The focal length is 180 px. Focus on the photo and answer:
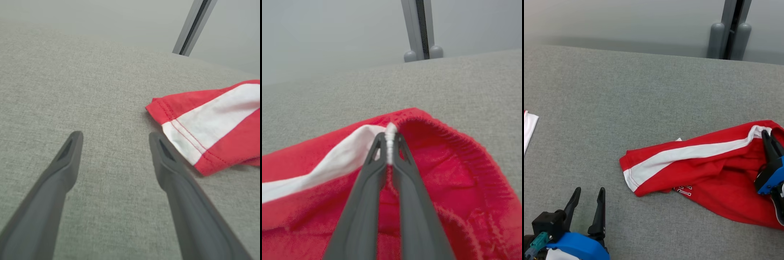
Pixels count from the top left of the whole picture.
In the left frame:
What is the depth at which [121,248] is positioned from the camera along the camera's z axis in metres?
0.107

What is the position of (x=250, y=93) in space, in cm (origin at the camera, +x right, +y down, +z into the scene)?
(10.5, -3.2, 15.8)

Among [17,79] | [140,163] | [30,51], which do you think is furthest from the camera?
[30,51]

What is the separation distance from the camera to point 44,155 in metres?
0.132

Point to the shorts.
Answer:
(234, 122)

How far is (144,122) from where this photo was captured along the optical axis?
178mm

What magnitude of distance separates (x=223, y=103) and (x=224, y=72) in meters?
0.203

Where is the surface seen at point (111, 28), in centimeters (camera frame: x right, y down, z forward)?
(-6.6, -35.4, 60.8)

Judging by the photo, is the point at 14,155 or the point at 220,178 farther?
the point at 220,178

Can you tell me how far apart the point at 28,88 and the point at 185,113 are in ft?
0.509

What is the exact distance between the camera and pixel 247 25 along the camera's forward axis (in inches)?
23.99

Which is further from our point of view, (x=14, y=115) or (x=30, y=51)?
(x=30, y=51)

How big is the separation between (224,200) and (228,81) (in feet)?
0.721

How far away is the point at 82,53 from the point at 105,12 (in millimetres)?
420

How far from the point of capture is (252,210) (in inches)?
5.62

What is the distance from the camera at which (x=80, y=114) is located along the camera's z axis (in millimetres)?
165

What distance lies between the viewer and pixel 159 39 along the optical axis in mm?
640

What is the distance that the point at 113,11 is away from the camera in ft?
1.864
